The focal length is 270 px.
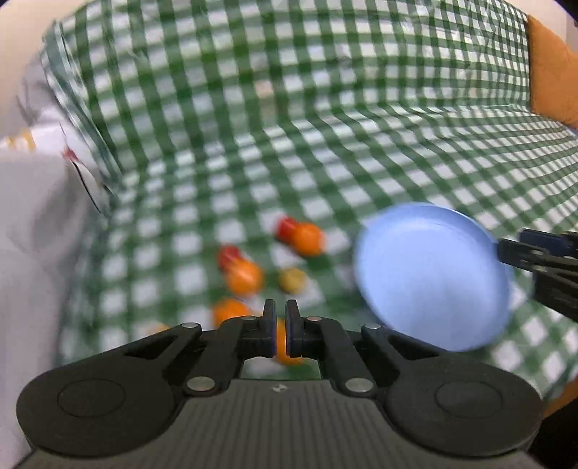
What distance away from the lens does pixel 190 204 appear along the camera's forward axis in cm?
39.9

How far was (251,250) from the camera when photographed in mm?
338

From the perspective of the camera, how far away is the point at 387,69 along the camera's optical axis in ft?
1.62

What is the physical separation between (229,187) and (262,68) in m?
0.26

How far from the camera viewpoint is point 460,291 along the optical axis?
0.26 metres

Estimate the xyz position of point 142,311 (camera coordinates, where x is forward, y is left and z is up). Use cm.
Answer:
(28.3, 16.7, -8.5)

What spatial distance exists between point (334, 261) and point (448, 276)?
0.14 meters

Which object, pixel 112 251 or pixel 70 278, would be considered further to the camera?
pixel 112 251

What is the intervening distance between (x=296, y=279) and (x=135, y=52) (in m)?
0.49

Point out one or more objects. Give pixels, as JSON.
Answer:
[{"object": "orange fruit", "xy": [282, 353]}]

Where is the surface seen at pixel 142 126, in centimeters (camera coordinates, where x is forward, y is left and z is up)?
(44.0, 27.2, 22.3)

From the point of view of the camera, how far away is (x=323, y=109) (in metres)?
0.54

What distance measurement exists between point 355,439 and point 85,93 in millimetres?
597

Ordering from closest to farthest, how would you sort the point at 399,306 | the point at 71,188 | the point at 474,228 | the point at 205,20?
1. the point at 399,306
2. the point at 474,228
3. the point at 71,188
4. the point at 205,20

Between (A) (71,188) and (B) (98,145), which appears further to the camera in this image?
(B) (98,145)

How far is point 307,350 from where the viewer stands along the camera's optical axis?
3.70 inches

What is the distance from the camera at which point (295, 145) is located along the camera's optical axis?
0.47 metres

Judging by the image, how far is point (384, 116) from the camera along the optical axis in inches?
20.26
